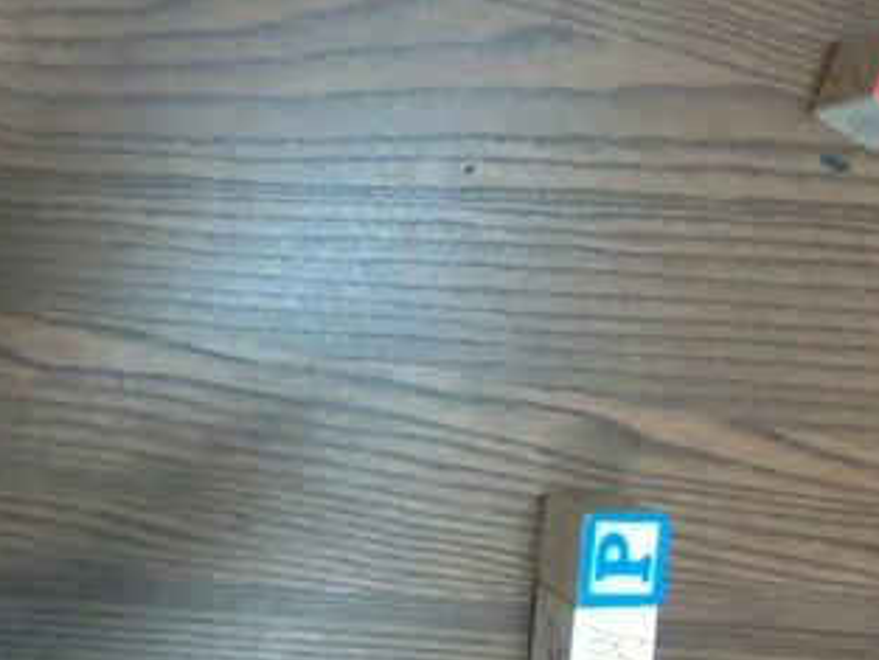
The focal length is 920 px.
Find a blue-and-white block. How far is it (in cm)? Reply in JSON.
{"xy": [605, 537], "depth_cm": 27.9}
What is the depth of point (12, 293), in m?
0.26
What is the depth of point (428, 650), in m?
0.30
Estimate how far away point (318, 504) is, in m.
0.28
